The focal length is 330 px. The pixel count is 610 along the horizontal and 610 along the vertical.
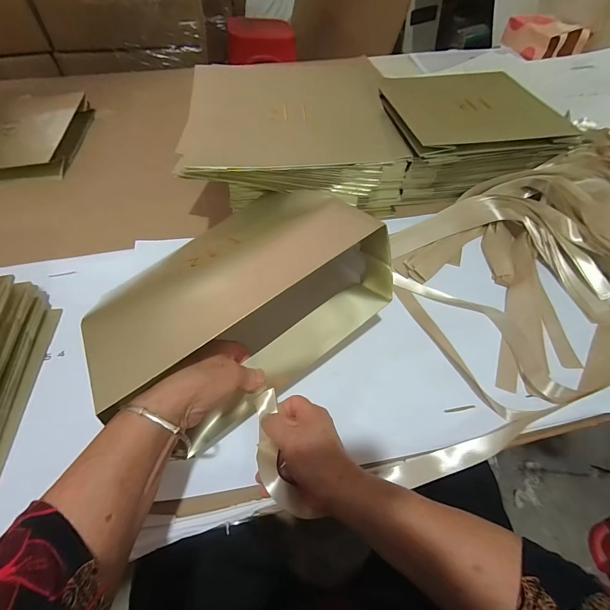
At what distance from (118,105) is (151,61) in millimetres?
447

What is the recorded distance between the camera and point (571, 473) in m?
1.010

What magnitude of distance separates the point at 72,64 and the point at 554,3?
1679 mm

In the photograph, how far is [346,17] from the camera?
1502mm

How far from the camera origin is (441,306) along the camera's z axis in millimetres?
497

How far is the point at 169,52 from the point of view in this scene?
3.857 ft

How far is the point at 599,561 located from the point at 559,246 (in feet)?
3.073

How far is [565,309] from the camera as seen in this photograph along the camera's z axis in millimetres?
507

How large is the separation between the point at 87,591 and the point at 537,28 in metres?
1.633

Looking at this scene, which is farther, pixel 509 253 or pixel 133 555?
pixel 509 253

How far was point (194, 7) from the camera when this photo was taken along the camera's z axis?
1074mm

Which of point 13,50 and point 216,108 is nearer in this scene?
point 216,108

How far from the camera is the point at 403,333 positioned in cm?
46.5

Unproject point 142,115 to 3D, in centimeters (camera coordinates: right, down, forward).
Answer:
(-41.7, -48.4, 84.1)

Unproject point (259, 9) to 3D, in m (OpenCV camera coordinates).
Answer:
(-0.264, -1.733, 1.933)

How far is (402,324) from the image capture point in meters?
0.475

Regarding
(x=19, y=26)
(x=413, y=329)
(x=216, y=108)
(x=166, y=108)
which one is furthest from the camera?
(x=19, y=26)

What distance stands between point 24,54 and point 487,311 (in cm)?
157.7

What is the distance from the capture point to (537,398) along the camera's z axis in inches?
16.01

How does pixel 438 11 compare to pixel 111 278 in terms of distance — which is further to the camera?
pixel 438 11

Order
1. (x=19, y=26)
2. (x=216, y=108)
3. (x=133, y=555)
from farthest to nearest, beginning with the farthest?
(x=19, y=26)
(x=216, y=108)
(x=133, y=555)

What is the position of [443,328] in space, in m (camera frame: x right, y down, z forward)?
(0.209, 0.036, 0.489)

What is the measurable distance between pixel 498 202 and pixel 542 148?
0.122m
